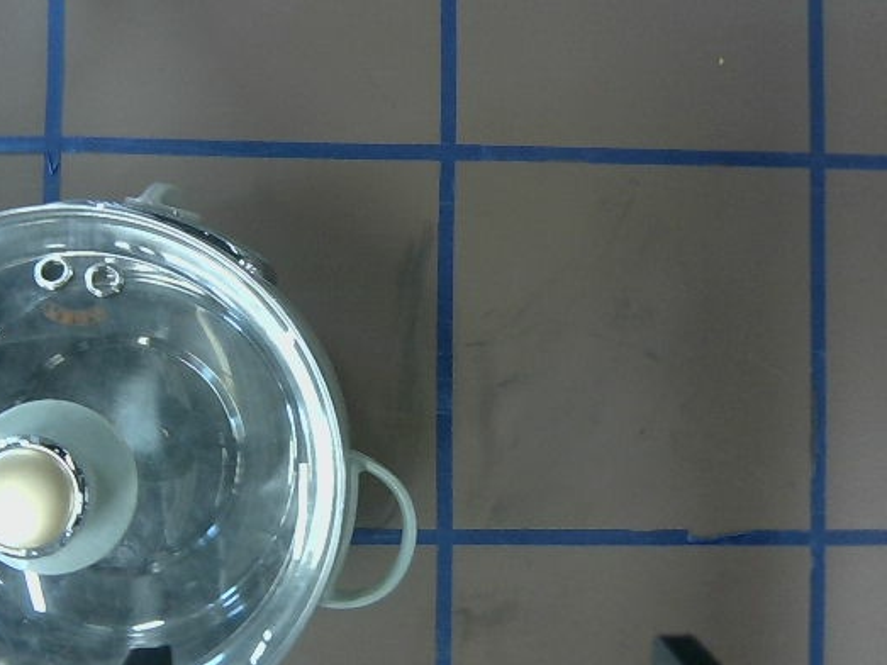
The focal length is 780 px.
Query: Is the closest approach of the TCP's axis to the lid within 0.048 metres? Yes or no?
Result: No.
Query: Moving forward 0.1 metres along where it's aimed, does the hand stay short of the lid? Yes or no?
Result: Yes.
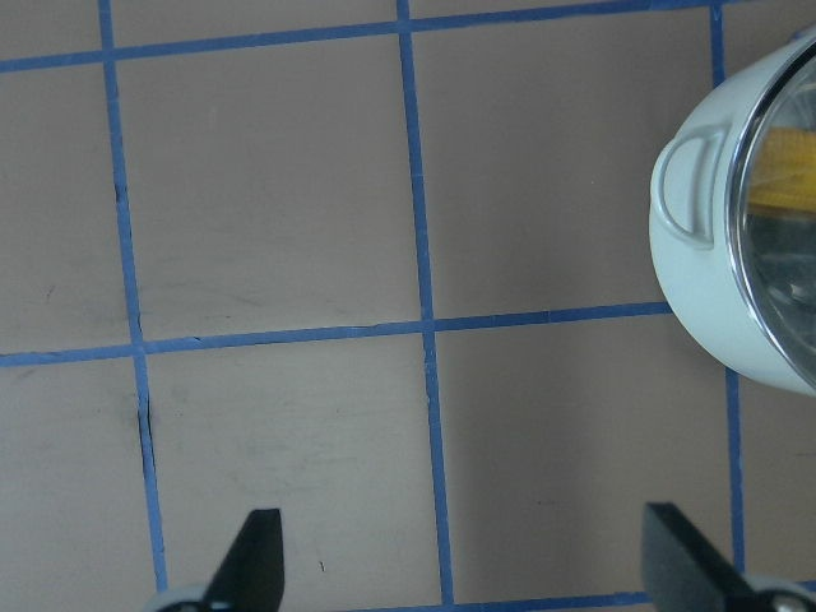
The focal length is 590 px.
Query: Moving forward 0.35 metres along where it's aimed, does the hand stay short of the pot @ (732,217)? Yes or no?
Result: No.
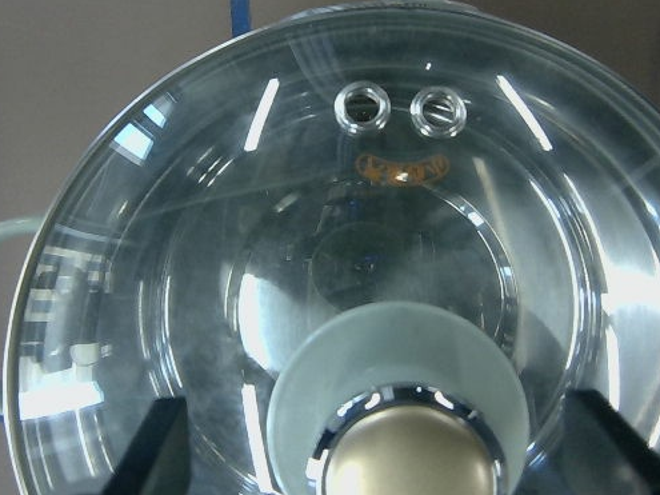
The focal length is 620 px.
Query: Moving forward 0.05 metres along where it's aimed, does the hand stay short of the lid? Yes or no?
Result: Yes.
